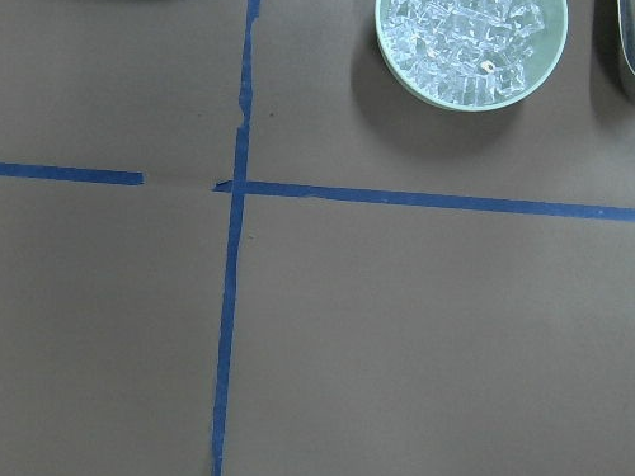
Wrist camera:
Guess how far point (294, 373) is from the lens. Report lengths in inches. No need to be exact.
17
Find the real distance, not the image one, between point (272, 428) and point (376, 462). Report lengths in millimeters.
82
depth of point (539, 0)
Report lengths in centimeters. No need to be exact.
42
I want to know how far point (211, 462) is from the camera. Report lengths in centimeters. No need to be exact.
44
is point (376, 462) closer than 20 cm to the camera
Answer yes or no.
no
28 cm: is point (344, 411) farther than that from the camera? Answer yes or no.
yes
